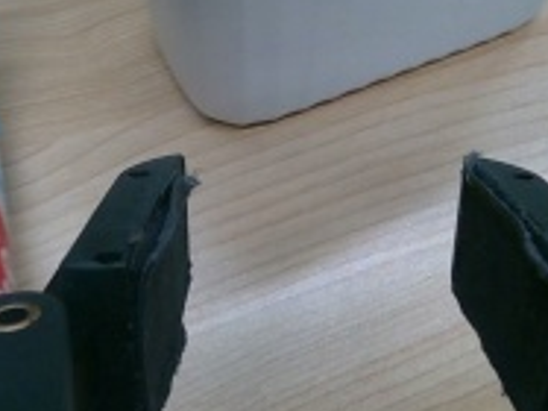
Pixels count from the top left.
A straight line from the surface at (x=520, y=195) to the surface at (x=452, y=195) would be 11 centimetres long.
A straight line from the surface at (x=484, y=280) to the surface at (x=379, y=271) would be 9 centimetres long.
A straight line from the surface at (x=353, y=121) to the surface at (x=470, y=391) would be 9 centimetres long.
